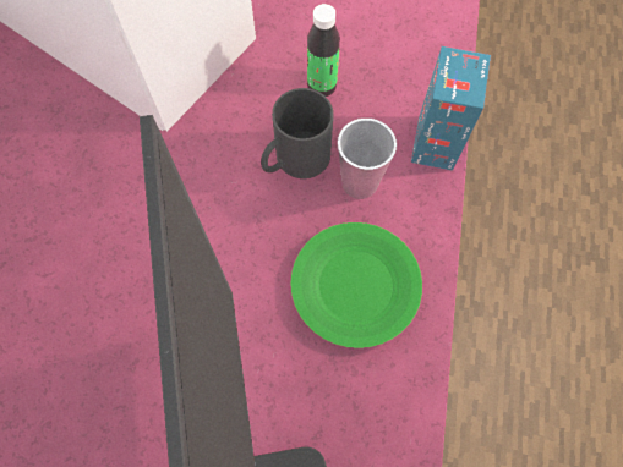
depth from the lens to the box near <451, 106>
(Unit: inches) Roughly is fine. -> approx. 28 inches
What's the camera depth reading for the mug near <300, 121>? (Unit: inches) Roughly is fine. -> approx. 33 inches
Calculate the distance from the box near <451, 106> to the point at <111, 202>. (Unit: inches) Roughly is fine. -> approx. 20 inches
